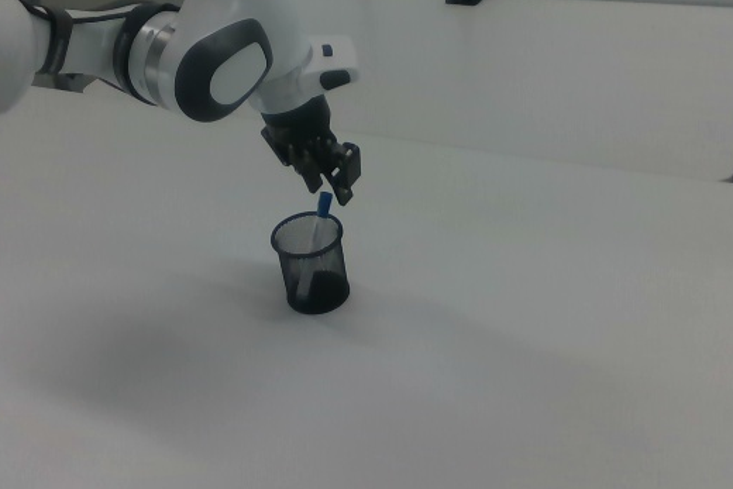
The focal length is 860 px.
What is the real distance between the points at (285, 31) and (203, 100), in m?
0.118
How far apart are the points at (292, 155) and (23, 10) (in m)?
0.417
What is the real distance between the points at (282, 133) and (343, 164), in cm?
7.7
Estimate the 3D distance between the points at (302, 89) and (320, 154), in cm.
10.8
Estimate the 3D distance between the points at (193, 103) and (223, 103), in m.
0.029
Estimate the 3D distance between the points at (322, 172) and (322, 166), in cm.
0.9
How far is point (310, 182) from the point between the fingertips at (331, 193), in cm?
3.0
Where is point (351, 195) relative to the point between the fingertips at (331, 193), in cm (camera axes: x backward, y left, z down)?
2.7, -2.4, 0.1
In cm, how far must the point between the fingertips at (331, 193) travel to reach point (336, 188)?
4.6
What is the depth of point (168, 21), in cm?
82.2
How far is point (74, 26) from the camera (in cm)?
80.9
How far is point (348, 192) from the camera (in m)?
1.036
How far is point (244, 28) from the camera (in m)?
0.813
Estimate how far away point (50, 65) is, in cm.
79.9
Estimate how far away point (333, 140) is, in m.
0.978
